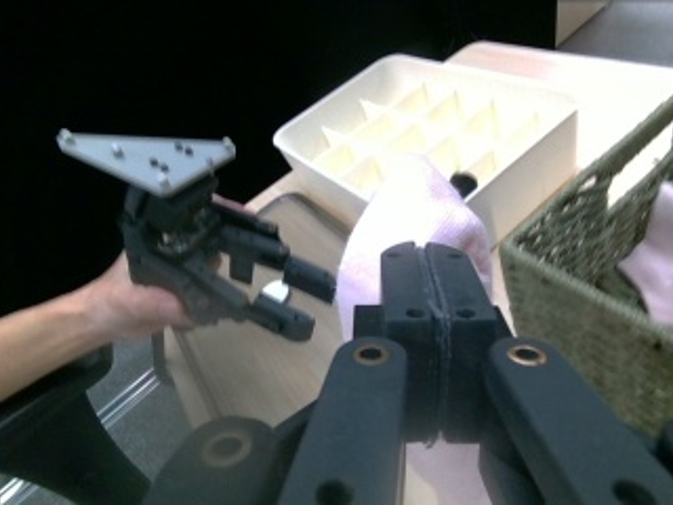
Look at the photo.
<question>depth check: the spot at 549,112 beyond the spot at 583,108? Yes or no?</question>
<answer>No</answer>
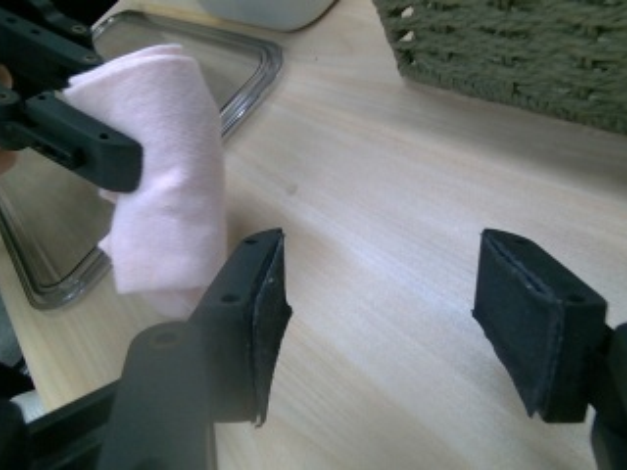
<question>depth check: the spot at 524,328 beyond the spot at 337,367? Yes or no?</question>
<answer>No</answer>
